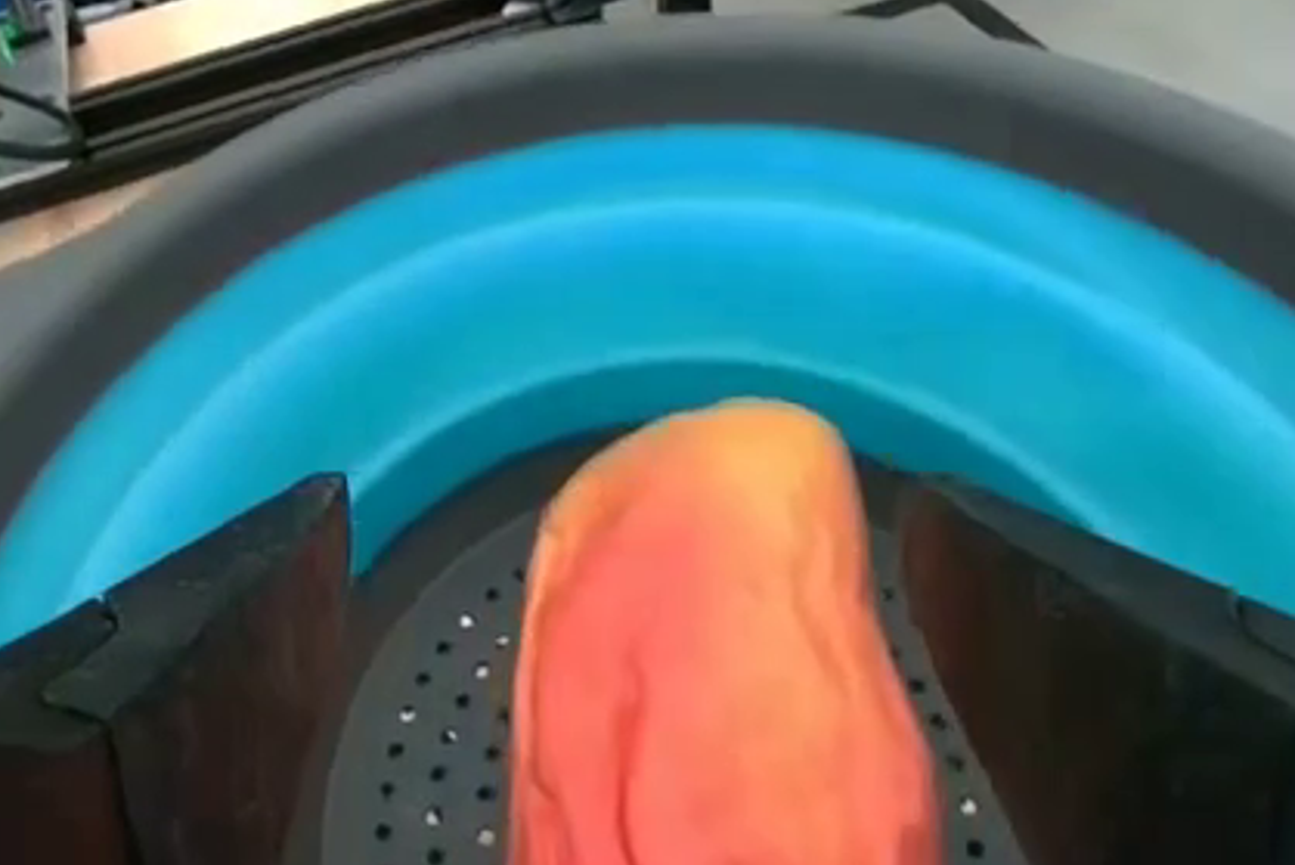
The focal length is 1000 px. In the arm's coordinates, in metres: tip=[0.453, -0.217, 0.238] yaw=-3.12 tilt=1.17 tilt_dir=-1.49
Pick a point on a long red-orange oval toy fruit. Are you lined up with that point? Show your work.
Long red-orange oval toy fruit: at (723, 770)
Going straight down, the gripper lands at: (632, 628)
Error right in the image ≈ 0.009 m
Error up in the image ≈ -0.018 m
Image right, in the arm's axes = (cos(yaw), sin(yaw)) = (cos(-3.12), sin(-3.12)) = (-1.000, -0.022)
Image up, in the arm's axes = (-sin(yaw), cos(yaw)) = (0.022, -1.000)
Move = error right × image right + error up × image up = 0.009 × (-1.000, -0.022) + (-0.018) × (0.022, -1.000) = (-0.009, 0.018) m
Target = tip + move = (0.453, -0.217) + (-0.009, 0.018) = (0.444, -0.199) m
Length of the move = √((-0.009)² + 0.018²) = 0.02012 m
Lined up (within 0.02 m)? 0.02012 ≥ 0.02, so no
